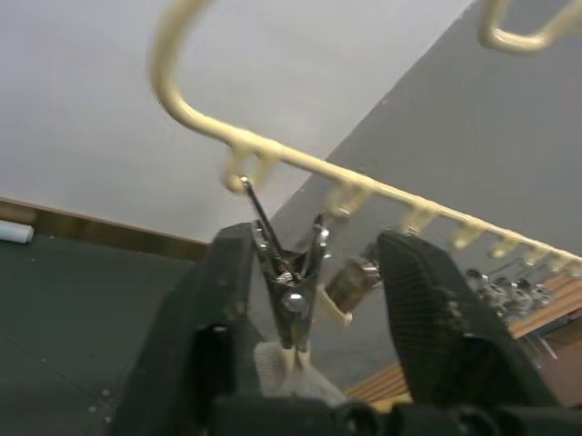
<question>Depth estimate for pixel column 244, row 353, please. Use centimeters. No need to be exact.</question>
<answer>6</answer>
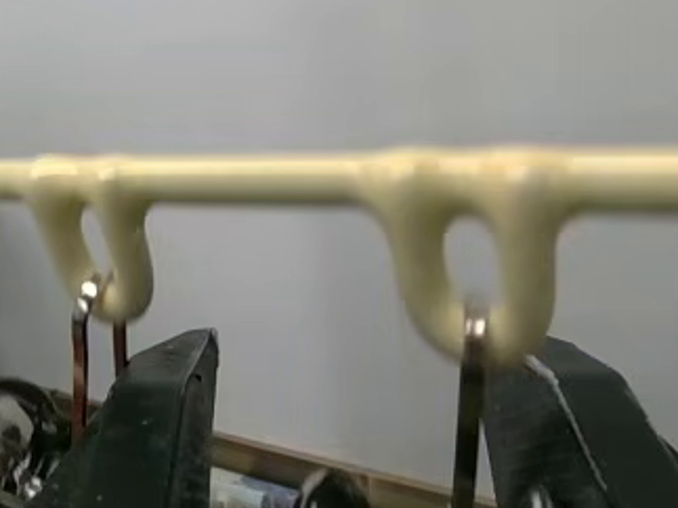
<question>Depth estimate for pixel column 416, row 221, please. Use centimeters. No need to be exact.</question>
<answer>8</answer>
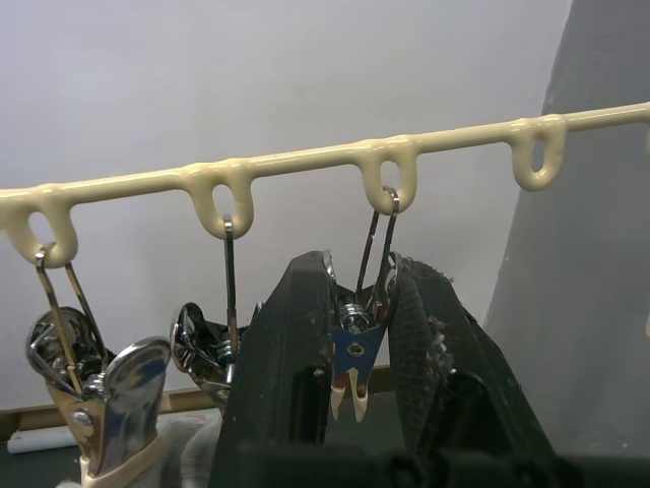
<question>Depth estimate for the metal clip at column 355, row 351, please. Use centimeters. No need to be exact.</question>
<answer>10</answer>
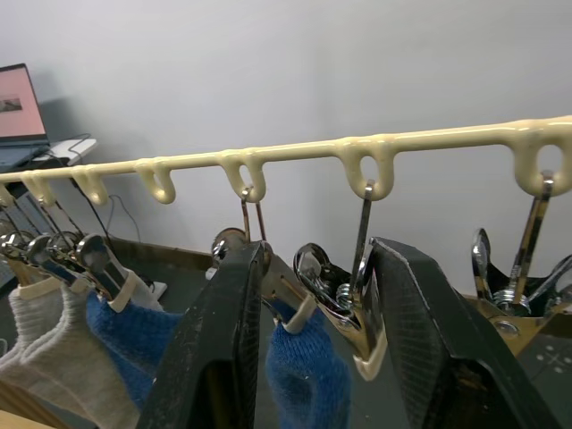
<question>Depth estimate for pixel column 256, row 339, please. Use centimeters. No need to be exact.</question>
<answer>8</answer>
